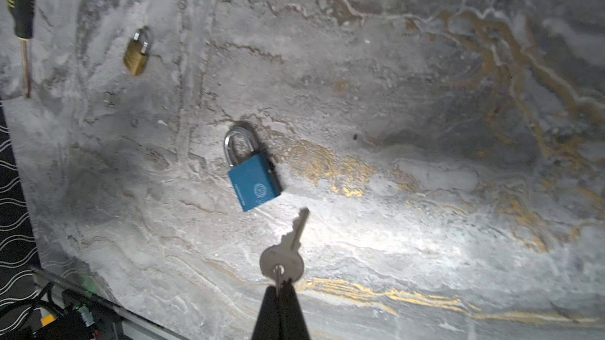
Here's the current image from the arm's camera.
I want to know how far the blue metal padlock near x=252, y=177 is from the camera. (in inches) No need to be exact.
Around 7 in
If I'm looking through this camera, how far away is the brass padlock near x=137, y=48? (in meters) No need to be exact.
Around 0.24 m
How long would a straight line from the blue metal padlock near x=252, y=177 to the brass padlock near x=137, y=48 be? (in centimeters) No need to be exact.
Around 18 cm
